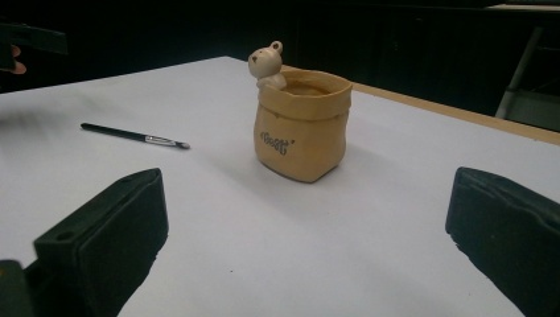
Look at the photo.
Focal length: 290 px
Please tell me the depth of the spot at pixel 213,252 as seen from the camera. Measure in inches. A rough figure will do. -> 7 in
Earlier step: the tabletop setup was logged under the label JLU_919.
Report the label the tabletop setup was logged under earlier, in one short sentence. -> The tabletop setup was logged under the label JLU_919.
Tell me how much more distant the spot at pixel 230,112 is than the spot at pixel 217,231. Measure in inches. A rough figure will do. -> 7 in
I need to know which of the spot at pixel 493,238 and the pot at 303,124 is farther from the camera. -> the pot at 303,124
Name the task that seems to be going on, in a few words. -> Possibly putting the pen-like object in the container.
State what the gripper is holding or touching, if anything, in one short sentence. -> The gripper is open and isn't holding or touching anything.
Depth of the spot at pixel 412,42 minus depth of the spot at pixel 507,122 in inches? A rough figure will do. -> 40 in
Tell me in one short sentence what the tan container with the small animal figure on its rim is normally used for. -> A container like this is normally used to hold small items, such as pens, or a small plant.
